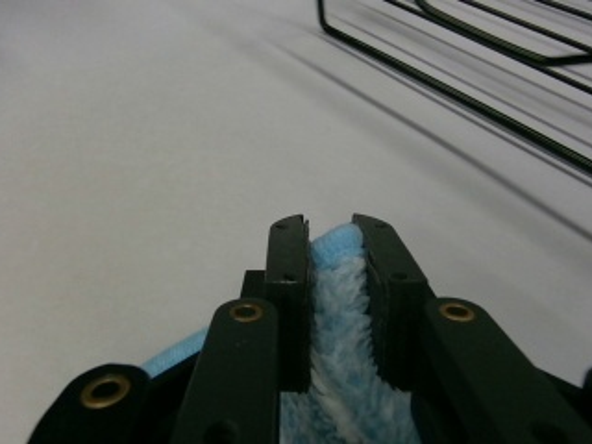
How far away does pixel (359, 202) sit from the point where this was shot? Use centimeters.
Close to 16.4 centimeters.
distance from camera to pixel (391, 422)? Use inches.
3.2 inches.
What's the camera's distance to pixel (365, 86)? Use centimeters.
It's roughly 19.8 centimeters from the lens.
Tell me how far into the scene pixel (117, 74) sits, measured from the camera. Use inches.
I'd estimate 8.9 inches.
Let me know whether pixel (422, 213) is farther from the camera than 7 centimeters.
yes
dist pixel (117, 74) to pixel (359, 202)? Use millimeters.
They're about 161 millimeters apart.
